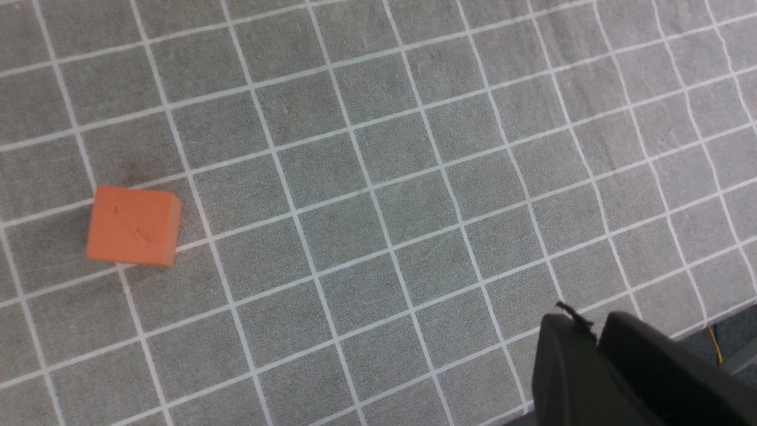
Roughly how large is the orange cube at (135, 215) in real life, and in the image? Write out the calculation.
Physical size ≈ 3.6 cm
Edges: (130, 263), (138, 189)
Apparent size = √((138 - 130)² + (263 - 189)²) = 74 px
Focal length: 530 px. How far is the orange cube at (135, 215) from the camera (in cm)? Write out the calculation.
Depth = focal length × physical size / apparent size = 530 × 3.6 / 74 = 25.8 cm
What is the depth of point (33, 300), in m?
0.280
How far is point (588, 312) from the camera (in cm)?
36.0
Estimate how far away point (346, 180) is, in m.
0.329
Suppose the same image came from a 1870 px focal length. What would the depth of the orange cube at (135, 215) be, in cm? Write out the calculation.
Depth = focal length × physical size / apparent size = 1870 × 3.6 / 74 = 91.0 cm
